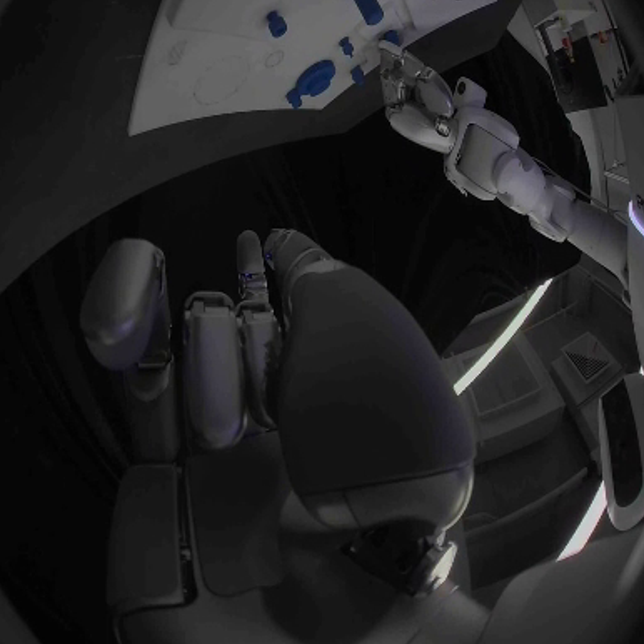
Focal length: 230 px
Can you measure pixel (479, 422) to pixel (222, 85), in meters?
Close to 2.533 meters.
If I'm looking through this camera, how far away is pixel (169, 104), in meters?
It's roughly 0.137 meters from the lens.
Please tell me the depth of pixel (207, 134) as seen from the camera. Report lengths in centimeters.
Around 24.4 centimeters.
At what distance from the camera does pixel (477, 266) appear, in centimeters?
107.6 centimeters, roughly.
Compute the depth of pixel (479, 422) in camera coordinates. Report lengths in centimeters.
181.9 centimeters.
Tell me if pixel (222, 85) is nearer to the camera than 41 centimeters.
yes
